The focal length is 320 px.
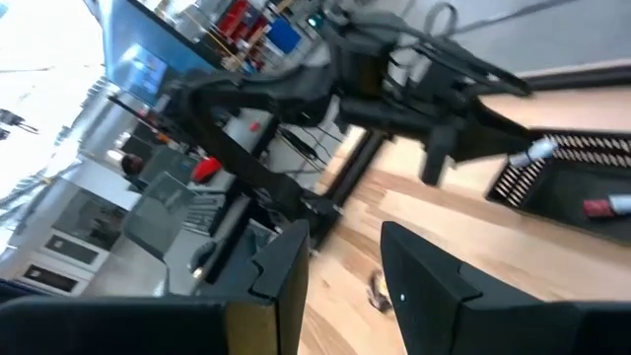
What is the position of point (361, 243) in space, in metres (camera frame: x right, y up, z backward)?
(0.087, -0.123, -0.615)

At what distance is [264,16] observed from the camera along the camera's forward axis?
4604 mm

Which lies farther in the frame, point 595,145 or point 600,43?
point 600,43

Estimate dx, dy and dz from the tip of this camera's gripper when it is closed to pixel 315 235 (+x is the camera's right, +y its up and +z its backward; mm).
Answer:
(-10, -105, -596)

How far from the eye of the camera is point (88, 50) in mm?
3506

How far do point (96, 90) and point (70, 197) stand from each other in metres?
1.351

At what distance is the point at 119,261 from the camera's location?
412.0 centimetres

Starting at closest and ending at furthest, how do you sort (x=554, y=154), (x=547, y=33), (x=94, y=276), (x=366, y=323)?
1. (x=554, y=154)
2. (x=366, y=323)
3. (x=547, y=33)
4. (x=94, y=276)

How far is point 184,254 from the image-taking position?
1.172 m

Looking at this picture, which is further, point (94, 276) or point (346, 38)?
point (94, 276)

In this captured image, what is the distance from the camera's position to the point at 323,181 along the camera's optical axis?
2.738 ft

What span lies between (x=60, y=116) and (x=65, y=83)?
0.392 metres

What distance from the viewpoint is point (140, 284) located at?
401.9cm

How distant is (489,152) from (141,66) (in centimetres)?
103.6

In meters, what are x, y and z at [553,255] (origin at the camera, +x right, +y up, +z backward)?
(0.270, -0.087, -0.360)

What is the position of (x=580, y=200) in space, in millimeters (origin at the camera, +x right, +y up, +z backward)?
(307, -25, -368)

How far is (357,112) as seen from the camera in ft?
1.230

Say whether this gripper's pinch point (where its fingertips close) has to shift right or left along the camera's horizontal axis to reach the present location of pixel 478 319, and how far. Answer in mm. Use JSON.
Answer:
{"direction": "right", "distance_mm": 17}

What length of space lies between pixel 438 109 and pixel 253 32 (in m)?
4.789

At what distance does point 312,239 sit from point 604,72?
0.556 meters

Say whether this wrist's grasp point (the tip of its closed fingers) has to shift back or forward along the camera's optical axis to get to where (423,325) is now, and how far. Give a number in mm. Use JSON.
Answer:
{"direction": "back", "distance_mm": 35}

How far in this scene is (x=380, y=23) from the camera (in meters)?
0.317

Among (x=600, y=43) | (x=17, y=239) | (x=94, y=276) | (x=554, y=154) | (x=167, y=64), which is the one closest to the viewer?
(x=554, y=154)

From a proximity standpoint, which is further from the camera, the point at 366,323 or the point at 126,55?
the point at 126,55

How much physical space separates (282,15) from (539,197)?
5.029 metres

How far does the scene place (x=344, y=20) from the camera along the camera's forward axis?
0.325 m

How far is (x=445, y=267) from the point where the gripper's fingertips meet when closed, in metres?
0.042
